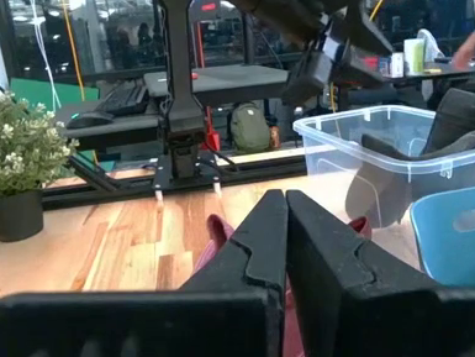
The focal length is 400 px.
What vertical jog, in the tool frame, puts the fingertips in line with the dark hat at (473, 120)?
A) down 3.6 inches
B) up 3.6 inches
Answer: A) down 3.6 inches
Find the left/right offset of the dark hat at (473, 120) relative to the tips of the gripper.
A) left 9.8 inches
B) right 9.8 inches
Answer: B) right 9.8 inches
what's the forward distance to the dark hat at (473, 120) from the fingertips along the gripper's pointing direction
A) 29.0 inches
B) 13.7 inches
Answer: B) 13.7 inches
